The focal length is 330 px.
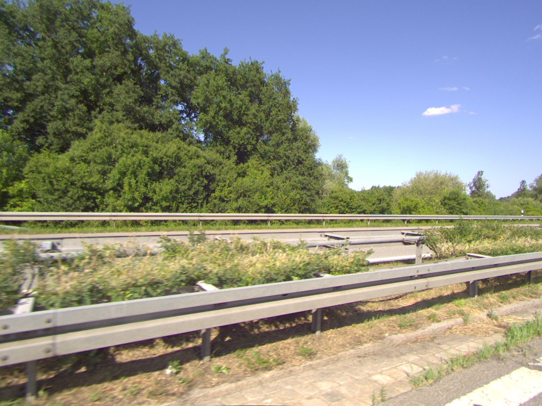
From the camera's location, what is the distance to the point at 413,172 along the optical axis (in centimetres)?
5841

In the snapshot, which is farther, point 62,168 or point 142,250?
point 62,168

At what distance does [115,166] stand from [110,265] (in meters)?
15.2

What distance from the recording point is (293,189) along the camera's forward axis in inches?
852

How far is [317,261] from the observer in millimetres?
3513

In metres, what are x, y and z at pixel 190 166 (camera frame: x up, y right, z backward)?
(1.98, -4.53, -18.49)

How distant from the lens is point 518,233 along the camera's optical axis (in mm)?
7781

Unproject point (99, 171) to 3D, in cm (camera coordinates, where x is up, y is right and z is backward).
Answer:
(157, -895, -1694)

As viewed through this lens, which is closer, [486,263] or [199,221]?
[486,263]

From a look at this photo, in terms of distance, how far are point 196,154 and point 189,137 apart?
18.1 feet

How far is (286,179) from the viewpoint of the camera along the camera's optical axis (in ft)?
73.3

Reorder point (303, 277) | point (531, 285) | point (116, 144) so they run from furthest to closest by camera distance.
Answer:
point (116, 144) → point (531, 285) → point (303, 277)

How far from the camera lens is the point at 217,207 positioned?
763 inches

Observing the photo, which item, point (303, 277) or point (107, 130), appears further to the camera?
point (107, 130)

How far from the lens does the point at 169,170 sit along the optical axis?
18.5 metres

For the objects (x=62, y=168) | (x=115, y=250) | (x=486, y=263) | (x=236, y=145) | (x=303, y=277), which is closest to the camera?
(x=303, y=277)

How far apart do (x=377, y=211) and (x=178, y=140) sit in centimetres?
1400

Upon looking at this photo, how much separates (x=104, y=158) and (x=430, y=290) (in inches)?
642

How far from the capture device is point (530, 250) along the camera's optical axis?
19.3ft

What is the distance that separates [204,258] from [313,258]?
1.09 m

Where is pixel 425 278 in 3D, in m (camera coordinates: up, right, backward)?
(-0.92, 1.94, -4.28)

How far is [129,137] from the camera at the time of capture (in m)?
16.9

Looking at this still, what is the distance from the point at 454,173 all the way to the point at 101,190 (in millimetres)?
53827
